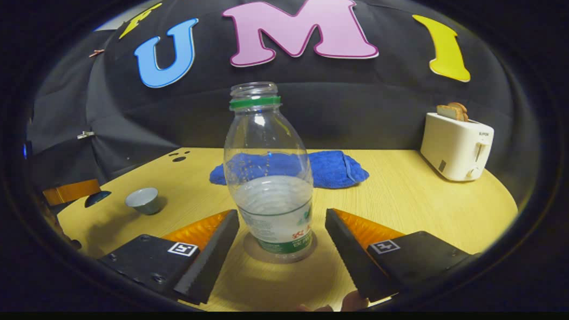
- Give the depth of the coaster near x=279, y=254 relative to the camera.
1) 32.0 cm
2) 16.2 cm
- 2)
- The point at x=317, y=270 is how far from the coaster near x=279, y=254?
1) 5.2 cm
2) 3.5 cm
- 1)
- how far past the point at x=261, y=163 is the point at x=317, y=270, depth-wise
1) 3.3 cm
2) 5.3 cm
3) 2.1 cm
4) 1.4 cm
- 2)
